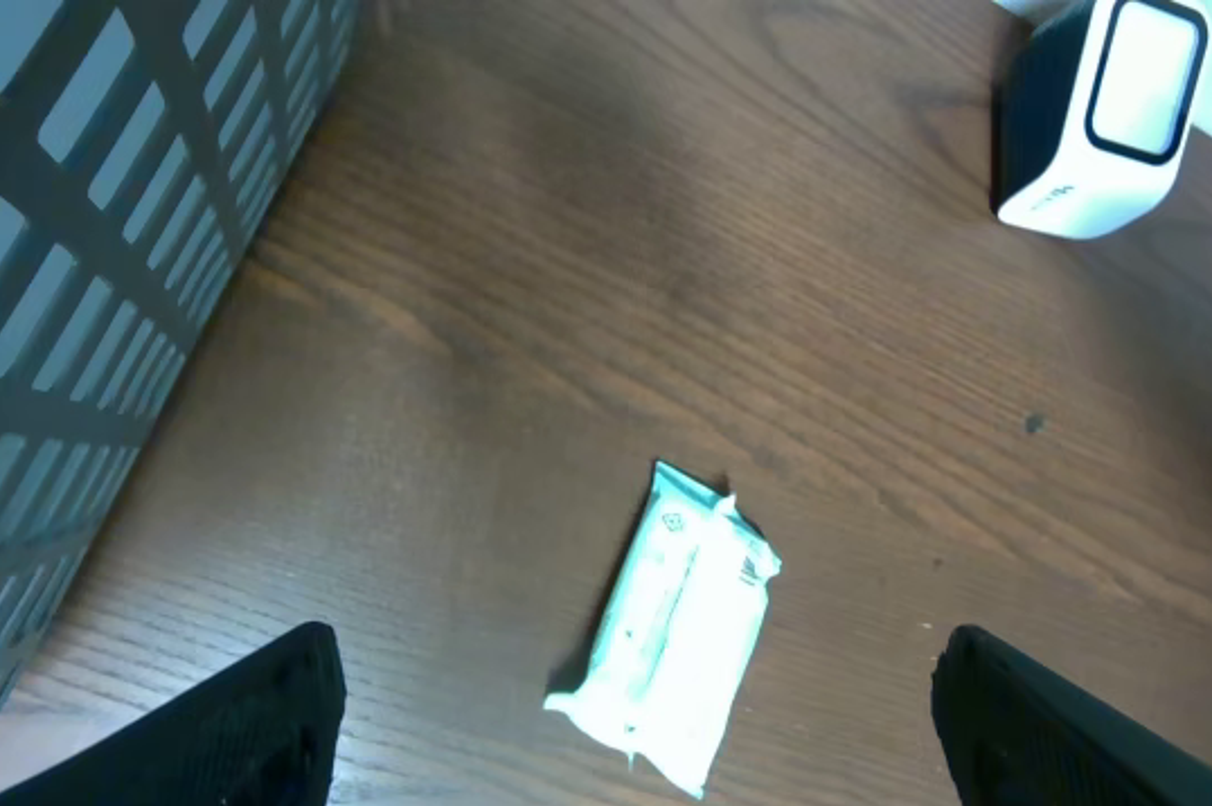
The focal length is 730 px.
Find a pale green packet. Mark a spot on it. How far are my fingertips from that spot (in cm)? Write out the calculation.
Where the fingertips would meet: at (626, 665), depth ≈ 9.5 cm
Pale green packet: at (652, 701), depth ≈ 32.5 cm
Forward = object depth - fingertip depth = 32.5 - 9.5 = 23.0 cm
Right of the fingertips ≈ 0.9 cm
Down from the fingertips ≈ 9.7 cm
Total distance = sqrt(forward^2 + right^2 + down^2) = sqrt(23.0^2 + 0.9^2 + 9.7^2) = 25.0 cm
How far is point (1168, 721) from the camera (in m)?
0.453
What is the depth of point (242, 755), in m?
0.074
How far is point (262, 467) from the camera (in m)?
0.310
